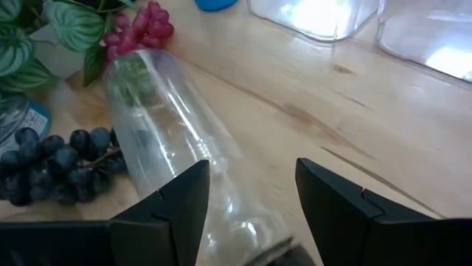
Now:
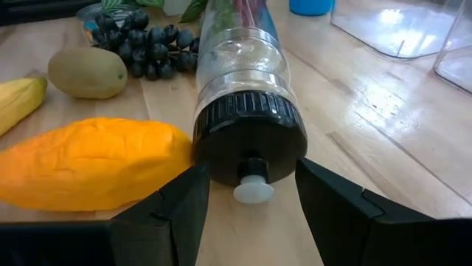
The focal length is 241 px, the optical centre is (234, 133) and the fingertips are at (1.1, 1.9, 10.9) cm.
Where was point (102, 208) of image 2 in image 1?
out of view
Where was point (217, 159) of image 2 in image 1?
out of view
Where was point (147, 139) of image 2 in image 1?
out of view
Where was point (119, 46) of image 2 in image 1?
[28, 193]
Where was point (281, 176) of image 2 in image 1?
out of view
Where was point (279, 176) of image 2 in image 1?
out of view
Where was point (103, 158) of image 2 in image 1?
out of view
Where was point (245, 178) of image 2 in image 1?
out of view
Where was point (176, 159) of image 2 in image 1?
out of view
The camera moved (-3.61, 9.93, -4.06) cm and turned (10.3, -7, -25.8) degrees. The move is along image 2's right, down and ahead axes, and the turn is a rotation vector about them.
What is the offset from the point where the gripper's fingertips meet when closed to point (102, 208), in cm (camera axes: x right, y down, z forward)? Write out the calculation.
Same point in image 1: out of view, so can't triangulate
Depth ≈ 14.2 cm
Right of the camera = (x - centre x) × depth / focal length = (102 - 234) × 14.2 / 241 = -7.8 cm
Down from the camera = (y - centre y) × depth / focal length = (208 - 133) × 14.2 / 241 = 4.4 cm
From the fingertips = (right, down, depth) - fingertips = (-7.8, 4.4, 14.2) - (1.1, 1.9, 10.9) = (-8.9, 2.5, 3.3) cm
Between the fingers? no
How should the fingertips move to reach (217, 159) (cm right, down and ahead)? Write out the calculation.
Same point in image 1: out of view, so can't triangulate
Depth ≈ 13.4 cm
Right of the camera = (x - centre x) × depth / focal length = (217 - 234) × 13.4 / 241 = -0.9 cm
Down from the camera = (y - centre y) × depth / focal length = (159 - 133) × 13.4 / 241 = 1.4 cm
From the fingertips = (right, down, depth) - fingertips = (-0.9, 1.4, 13.4) - (1.1, 1.9, 10.9) = (-2.0, -0.5, 2.5) cm
Between the fingers? no
